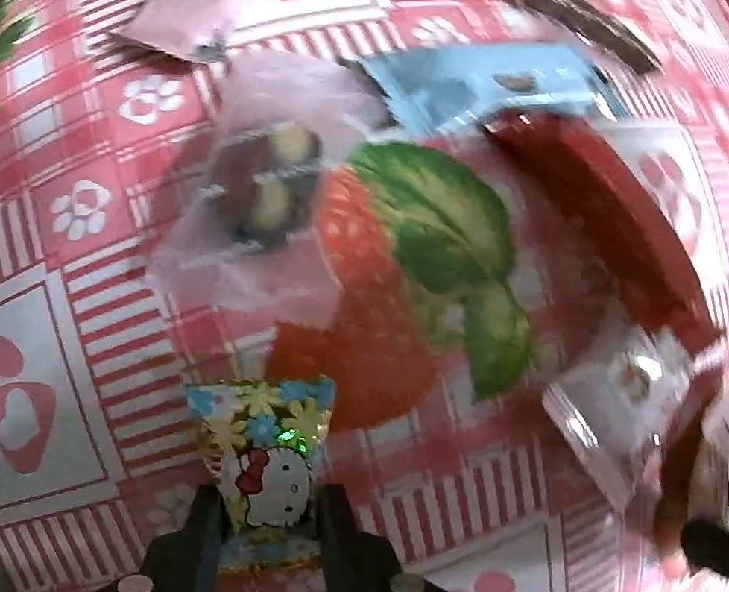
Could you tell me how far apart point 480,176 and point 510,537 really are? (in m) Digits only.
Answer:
0.116
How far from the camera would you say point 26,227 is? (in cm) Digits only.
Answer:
11.2
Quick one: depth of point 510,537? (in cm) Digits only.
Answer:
13.3
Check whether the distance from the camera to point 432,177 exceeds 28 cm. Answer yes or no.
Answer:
No
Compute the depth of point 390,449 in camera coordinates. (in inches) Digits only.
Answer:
5.0
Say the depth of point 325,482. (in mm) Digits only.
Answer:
122
